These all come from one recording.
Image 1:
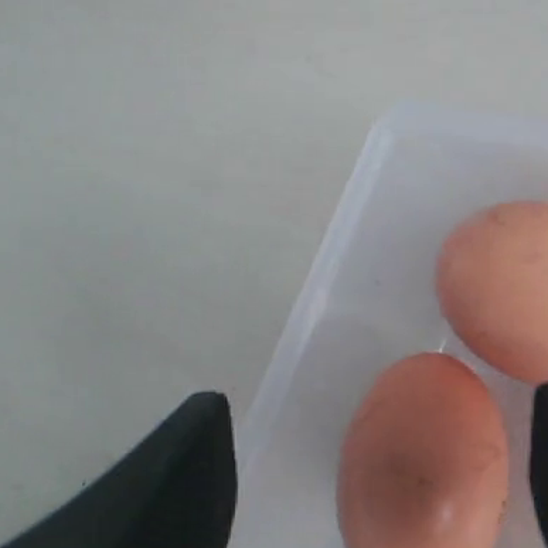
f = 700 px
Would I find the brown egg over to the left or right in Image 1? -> Right.
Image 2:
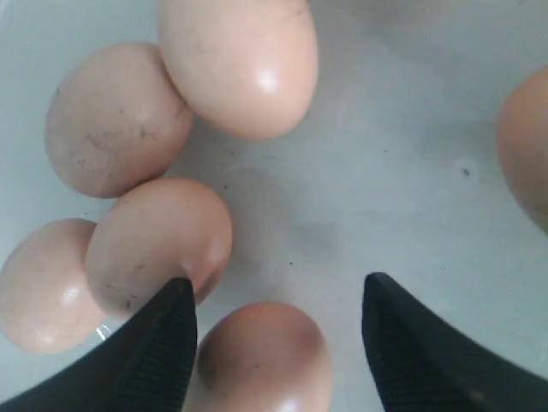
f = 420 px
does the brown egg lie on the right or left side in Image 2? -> Left.
